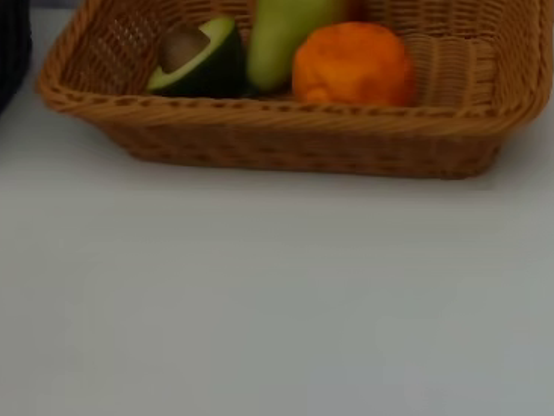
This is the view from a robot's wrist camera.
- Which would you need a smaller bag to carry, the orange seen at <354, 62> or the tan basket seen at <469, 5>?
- the orange
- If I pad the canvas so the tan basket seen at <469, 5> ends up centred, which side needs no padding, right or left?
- left
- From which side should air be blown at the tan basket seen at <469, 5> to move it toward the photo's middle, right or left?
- right
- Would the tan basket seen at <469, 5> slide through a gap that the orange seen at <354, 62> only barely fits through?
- no
